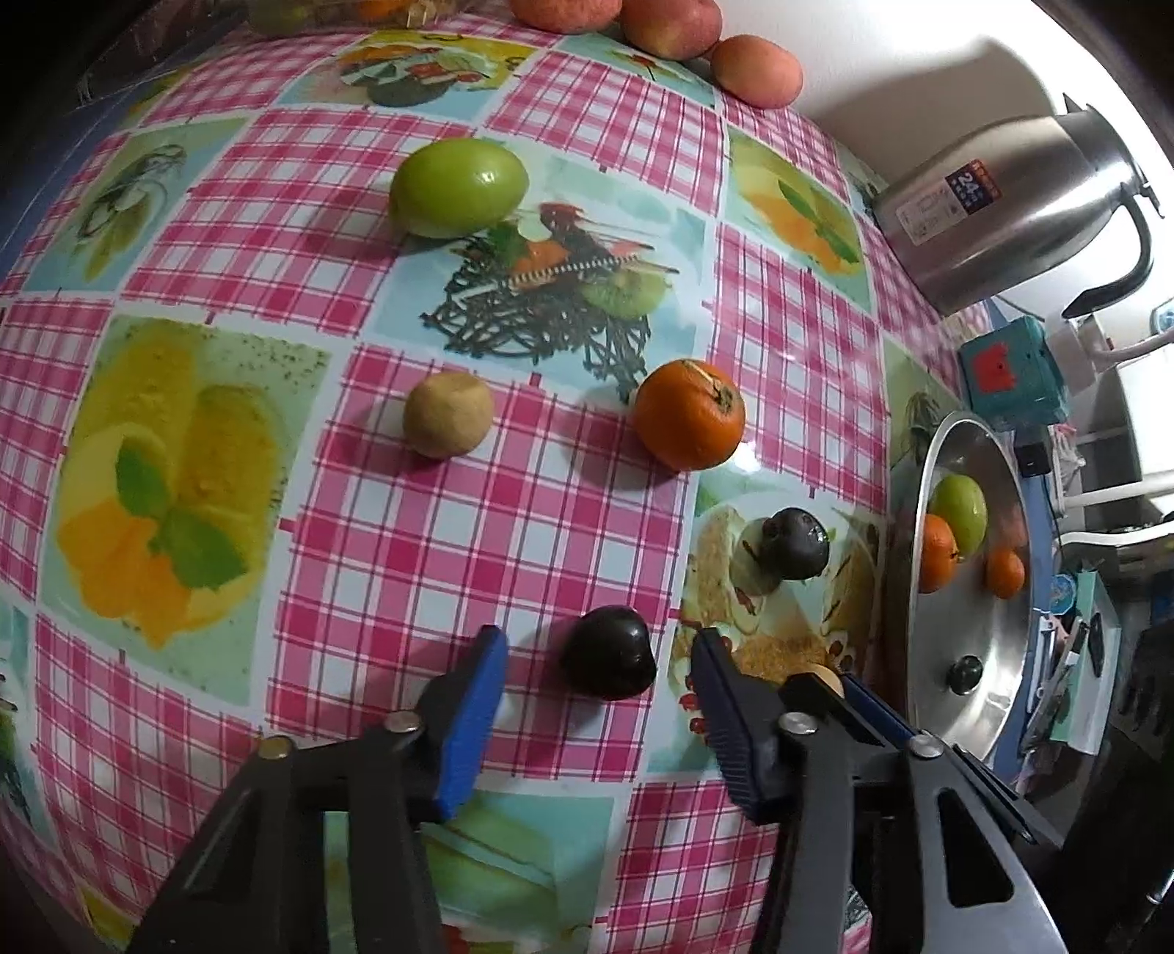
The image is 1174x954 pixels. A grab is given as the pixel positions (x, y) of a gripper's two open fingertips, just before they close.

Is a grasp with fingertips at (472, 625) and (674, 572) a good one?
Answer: No

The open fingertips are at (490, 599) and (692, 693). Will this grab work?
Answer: Yes

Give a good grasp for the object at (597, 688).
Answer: [[560, 720], [633, 575]]

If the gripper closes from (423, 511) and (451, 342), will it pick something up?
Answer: Yes

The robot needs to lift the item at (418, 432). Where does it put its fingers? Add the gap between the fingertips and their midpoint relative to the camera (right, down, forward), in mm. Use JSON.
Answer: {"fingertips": [[371, 418], [525, 431]], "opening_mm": 47, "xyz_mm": [-43, -27, 126]}

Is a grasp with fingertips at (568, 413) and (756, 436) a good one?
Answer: Yes

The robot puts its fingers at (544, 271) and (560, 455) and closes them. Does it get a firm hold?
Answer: No

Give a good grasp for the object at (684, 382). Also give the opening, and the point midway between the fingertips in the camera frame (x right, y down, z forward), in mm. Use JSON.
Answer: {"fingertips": [[629, 352], [715, 498]], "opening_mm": 58, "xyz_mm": [27, -31, 149]}

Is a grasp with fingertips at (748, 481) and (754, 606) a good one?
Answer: No

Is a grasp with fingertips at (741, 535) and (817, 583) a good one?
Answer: Yes

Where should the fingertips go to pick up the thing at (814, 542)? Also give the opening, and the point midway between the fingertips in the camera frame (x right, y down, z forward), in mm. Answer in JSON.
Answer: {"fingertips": [[781, 481], [789, 605]], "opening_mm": 49, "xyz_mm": [74, 10, 165]}

